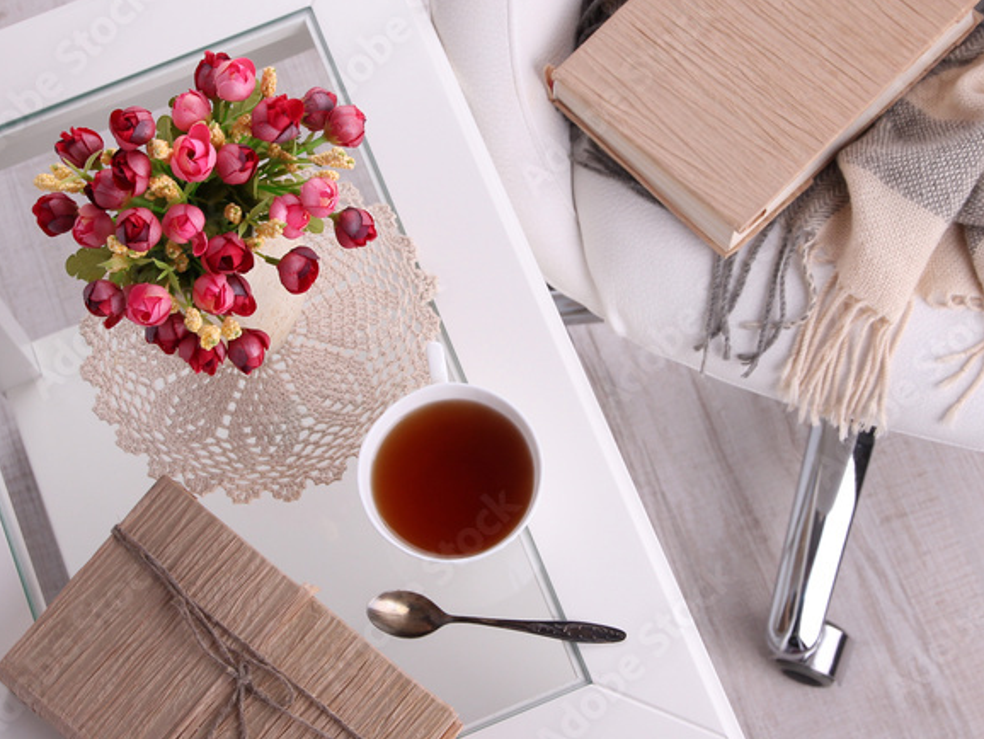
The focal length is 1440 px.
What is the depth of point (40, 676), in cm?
71.6
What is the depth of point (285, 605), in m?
0.72
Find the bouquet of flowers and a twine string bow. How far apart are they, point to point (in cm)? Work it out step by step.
Bouquet of flowers: pixel (205, 208), depth ≈ 67.2 cm
Twine string bow: pixel (259, 688), depth ≈ 71.2 cm
Offset across the image ≈ 23.3 cm
Depth offset = 71.2 - 67.2 = 4.0 cm
Total distance = sqrt(offset across the image^2 + depth offset^2) = sqrt(23.3^2 + 4.0^2) = 23.6 cm
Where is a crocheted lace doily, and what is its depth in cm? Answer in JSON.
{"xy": [286, 389], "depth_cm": 78.0}
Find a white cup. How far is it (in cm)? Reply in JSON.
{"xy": [484, 515], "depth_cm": 72.3}
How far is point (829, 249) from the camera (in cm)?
87.3
